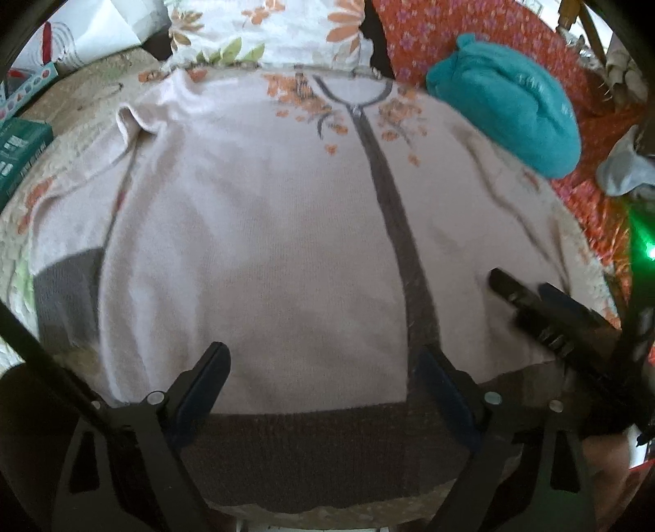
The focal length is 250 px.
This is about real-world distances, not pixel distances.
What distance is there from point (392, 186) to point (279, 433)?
0.198 m

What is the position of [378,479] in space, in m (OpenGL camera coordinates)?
(0.029, -0.108, -0.098)

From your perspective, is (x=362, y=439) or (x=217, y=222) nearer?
(x=362, y=439)

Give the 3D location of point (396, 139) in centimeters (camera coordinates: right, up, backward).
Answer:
(8.2, 15.2, -24.5)

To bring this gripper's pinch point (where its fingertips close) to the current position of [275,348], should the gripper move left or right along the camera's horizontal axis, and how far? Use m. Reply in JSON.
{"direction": "left", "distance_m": 0.025}

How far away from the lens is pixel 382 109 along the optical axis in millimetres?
280

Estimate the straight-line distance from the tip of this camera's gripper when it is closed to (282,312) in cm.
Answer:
2.8

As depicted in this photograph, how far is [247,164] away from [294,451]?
0.209 metres

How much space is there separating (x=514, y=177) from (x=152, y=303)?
0.501 metres

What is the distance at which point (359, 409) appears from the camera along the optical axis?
11.8 centimetres

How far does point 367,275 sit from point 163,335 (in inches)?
5.12

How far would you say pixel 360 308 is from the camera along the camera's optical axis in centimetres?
14.6

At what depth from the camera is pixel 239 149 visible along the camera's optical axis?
204 millimetres

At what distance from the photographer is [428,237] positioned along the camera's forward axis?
17.9 cm

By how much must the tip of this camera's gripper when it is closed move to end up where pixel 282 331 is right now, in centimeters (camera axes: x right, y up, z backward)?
(-2.2, 0.4, -0.3)

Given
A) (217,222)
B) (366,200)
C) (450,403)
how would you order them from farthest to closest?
(366,200) > (217,222) > (450,403)

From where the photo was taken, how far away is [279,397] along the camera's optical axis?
0.116 metres

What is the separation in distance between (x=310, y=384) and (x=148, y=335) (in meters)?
0.099

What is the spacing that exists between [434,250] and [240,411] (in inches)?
6.50

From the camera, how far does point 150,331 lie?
0.395 feet

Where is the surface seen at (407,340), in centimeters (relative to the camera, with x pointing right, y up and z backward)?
(5.0, -3.9, -14.2)

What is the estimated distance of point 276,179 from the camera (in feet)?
0.612

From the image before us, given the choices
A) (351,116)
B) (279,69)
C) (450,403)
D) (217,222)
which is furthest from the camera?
(279,69)

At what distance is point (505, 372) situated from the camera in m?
0.141

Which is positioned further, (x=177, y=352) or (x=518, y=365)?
(x=518, y=365)

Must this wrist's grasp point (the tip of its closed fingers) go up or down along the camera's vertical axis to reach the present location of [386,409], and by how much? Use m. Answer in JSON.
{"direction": "down", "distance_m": 0.038}
